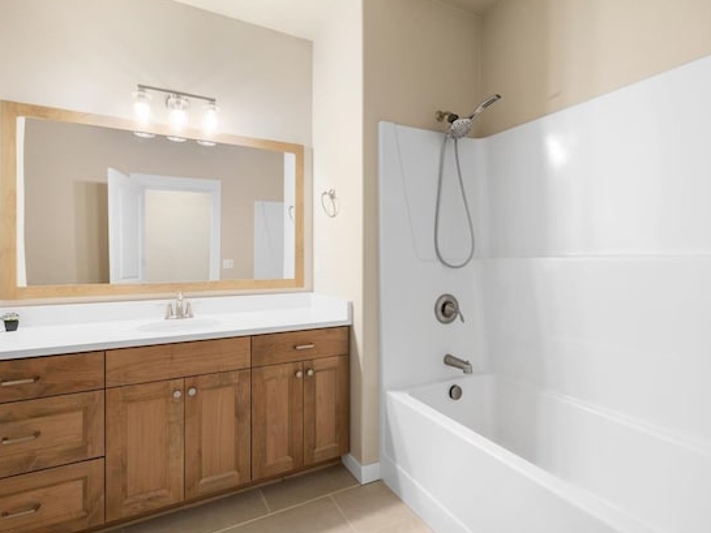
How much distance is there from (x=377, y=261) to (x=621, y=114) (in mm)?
1263

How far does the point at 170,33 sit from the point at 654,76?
2.43 m

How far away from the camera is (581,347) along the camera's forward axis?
5.91ft

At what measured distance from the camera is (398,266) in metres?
2.04

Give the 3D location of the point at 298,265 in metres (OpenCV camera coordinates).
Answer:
(-0.39, -0.01, 2.48)

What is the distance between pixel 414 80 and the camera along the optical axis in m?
2.11

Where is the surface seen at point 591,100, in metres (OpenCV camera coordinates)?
(1.09, -0.77, 1.78)

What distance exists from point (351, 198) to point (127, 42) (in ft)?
4.99

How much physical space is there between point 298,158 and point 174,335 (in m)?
1.43

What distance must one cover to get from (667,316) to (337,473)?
1726mm

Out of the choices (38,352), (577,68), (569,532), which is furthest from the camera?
(577,68)

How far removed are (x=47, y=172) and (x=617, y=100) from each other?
2737 mm

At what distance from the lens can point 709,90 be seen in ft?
4.65

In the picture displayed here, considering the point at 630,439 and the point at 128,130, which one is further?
the point at 128,130

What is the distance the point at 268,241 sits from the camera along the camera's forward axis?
2405mm

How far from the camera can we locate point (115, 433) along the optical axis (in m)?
1.49

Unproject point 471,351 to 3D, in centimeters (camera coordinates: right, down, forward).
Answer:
(69, 51, 228)

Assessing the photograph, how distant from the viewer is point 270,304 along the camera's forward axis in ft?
7.81

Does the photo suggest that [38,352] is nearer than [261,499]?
Yes

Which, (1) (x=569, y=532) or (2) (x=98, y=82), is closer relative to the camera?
(1) (x=569, y=532)

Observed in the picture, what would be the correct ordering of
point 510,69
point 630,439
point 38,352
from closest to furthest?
point 38,352, point 630,439, point 510,69

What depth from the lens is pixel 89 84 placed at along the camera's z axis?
1910 mm

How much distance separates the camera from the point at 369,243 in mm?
1988
